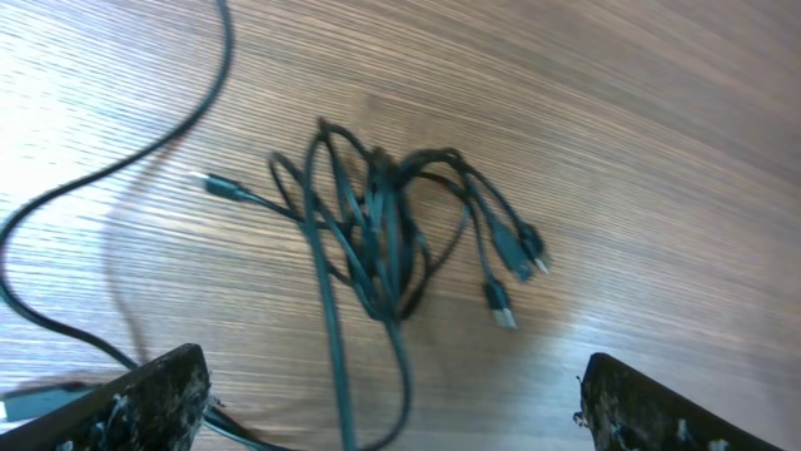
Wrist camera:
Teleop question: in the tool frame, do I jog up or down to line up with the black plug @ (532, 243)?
down
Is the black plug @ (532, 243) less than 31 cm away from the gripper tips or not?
yes
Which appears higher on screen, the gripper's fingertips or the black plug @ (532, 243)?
the black plug @ (532, 243)
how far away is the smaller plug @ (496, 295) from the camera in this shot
24.9 cm
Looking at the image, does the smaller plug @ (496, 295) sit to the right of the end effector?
yes
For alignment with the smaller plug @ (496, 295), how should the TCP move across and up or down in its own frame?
5.9 cm to the right and 7.5 cm down
